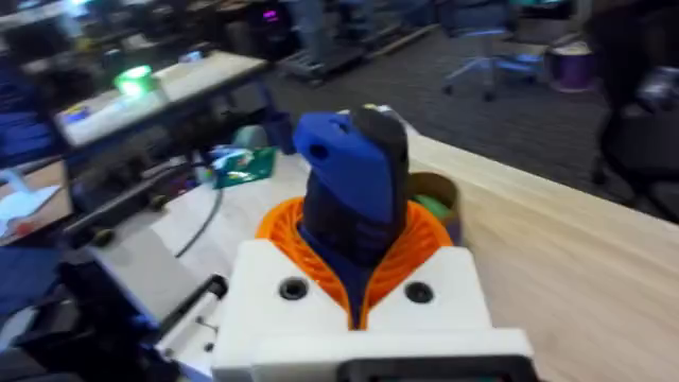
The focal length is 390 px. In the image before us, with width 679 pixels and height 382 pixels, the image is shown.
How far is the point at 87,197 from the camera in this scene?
255.6cm

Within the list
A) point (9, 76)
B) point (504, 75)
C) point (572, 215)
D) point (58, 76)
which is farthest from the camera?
point (58, 76)

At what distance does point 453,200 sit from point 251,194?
502 millimetres

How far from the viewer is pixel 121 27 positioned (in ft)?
15.003

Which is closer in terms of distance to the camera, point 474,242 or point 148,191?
point 148,191

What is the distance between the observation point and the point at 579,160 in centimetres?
207.5

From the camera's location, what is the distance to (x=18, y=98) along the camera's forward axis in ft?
4.147

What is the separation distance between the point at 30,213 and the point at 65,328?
1.292 meters

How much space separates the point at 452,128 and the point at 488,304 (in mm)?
2280

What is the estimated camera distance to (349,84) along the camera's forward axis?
388.5cm

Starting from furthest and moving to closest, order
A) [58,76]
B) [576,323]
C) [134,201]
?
[58,76] → [576,323] → [134,201]

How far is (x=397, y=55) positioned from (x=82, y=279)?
4273 millimetres

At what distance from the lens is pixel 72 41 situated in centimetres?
417.9

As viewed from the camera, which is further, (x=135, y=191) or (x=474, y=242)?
(x=474, y=242)

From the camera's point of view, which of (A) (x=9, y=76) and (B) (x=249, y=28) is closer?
(A) (x=9, y=76)

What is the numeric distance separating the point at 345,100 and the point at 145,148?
171.9cm

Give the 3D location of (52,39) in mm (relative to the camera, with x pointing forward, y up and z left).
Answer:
(4041, 1517, 3046)

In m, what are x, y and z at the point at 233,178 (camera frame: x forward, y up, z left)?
(1.016, 0.016, 0.289)

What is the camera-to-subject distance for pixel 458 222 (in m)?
0.587

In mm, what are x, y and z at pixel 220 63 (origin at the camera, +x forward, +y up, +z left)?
(2683, 844, 860)

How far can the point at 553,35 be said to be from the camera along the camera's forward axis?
8.938 feet

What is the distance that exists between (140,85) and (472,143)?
6.890ft

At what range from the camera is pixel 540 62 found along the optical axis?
297.5 cm
